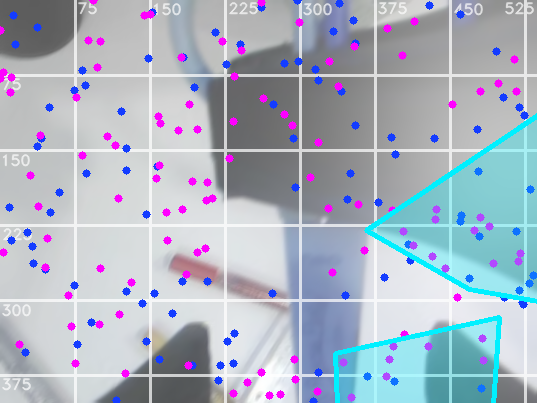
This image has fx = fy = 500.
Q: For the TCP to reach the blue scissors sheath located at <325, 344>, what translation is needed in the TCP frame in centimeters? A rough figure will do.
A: 0 cm to the right, 1 cm up, 1 cm back
